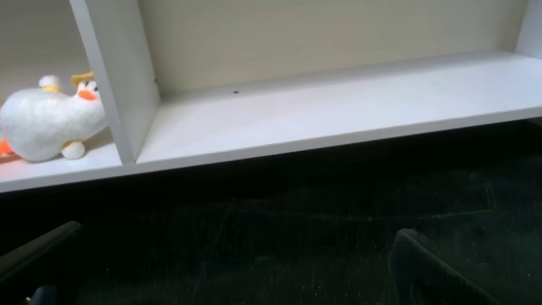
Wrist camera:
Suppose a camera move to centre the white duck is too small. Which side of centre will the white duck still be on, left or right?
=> left
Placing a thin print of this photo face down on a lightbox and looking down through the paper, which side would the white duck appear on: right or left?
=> right
